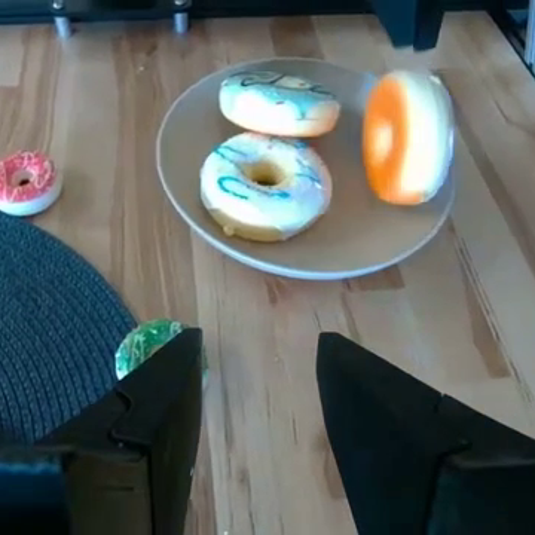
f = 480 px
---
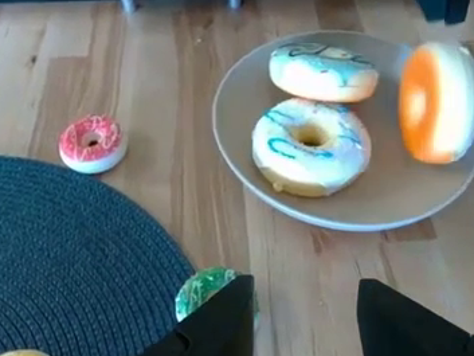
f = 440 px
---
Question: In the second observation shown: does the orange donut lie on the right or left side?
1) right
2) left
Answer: 1

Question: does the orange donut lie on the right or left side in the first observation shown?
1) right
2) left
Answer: 1

